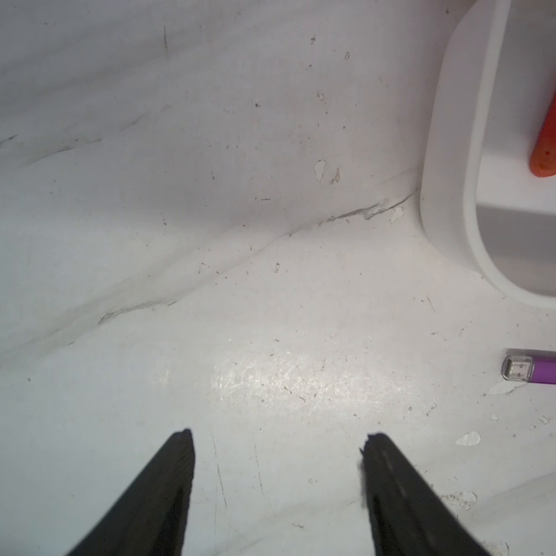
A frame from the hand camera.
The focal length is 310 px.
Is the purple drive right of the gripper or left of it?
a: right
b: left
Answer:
a
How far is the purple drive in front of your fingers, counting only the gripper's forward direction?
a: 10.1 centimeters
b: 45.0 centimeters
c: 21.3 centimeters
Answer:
a
